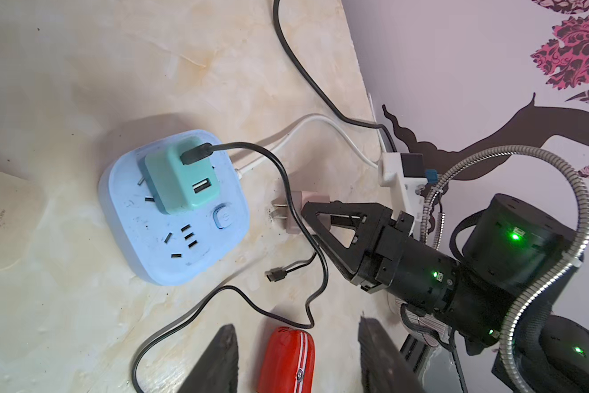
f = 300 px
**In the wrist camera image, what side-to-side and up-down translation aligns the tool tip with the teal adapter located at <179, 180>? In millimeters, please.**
69 to the left, then 4 up

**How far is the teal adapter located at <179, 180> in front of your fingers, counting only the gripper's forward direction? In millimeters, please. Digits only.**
96

